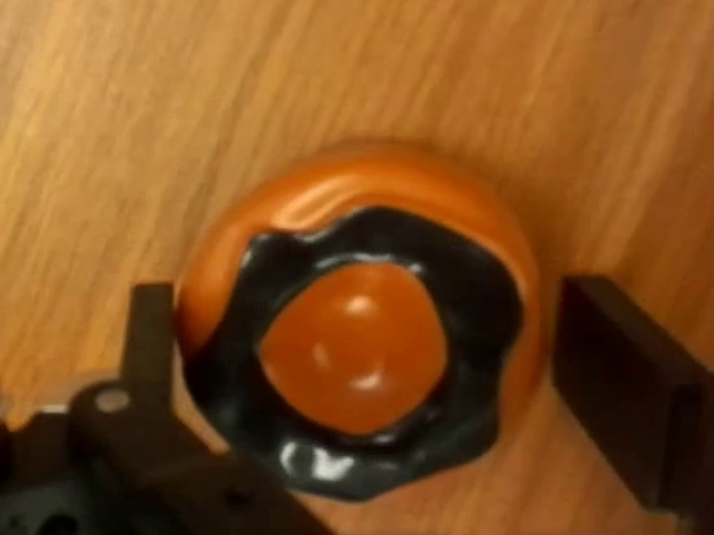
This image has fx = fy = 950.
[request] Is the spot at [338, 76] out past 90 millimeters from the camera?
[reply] yes
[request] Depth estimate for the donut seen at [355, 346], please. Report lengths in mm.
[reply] 152
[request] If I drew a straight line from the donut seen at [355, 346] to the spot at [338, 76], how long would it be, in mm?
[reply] 50
